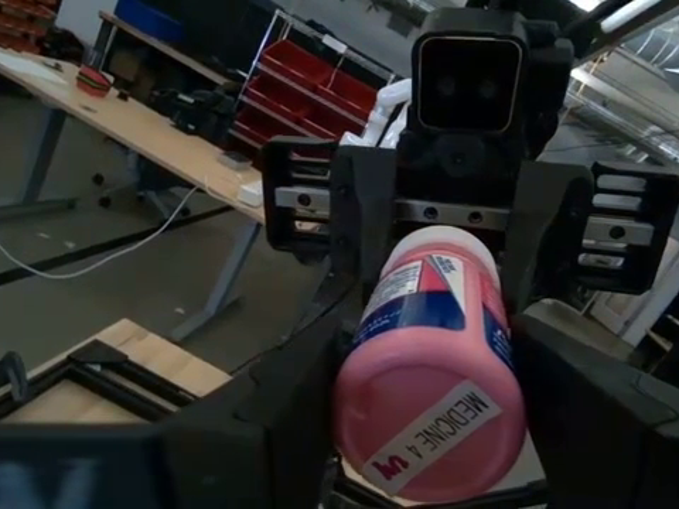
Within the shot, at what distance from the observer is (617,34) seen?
106.11 inches

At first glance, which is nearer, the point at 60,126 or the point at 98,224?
the point at 60,126

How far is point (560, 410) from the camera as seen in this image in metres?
0.078

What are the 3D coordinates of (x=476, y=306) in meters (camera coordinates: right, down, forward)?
(0.028, 0.011, 0.092)

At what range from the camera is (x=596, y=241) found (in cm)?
19.5

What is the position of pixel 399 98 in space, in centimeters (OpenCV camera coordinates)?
(30.6, -78.7, 229.5)

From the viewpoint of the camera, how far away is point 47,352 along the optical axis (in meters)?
1.977

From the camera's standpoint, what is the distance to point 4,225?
2653 mm

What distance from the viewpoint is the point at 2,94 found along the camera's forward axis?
431.6 cm

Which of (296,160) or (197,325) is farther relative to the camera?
(197,325)

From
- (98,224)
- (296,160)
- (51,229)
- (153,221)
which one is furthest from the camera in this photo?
(153,221)

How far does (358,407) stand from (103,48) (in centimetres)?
559.5

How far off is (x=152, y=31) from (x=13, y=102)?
1.404 m

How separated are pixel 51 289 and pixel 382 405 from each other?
267.1 centimetres

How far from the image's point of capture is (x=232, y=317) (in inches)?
112.18

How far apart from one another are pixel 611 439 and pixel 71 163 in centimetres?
418.8

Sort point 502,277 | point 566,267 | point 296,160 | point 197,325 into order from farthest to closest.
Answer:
point 197,325, point 296,160, point 566,267, point 502,277

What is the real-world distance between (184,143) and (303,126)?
232.8cm

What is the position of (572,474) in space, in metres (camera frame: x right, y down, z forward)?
(0.040, 0.038, 0.074)

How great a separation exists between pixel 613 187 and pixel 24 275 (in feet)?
8.933

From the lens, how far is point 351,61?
481.7 cm

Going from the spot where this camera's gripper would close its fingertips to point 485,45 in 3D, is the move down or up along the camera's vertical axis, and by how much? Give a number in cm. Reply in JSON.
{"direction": "up", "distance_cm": 11.0}

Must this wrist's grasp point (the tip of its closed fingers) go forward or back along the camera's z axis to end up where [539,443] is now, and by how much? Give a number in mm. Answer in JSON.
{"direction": "back", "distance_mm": 21}

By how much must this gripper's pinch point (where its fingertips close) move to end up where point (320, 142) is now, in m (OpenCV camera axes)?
(-0.030, -0.073, 0.111)

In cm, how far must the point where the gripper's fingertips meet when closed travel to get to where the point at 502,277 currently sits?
5.1

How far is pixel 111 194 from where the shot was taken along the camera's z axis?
3576 millimetres

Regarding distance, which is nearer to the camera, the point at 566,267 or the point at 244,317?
the point at 566,267
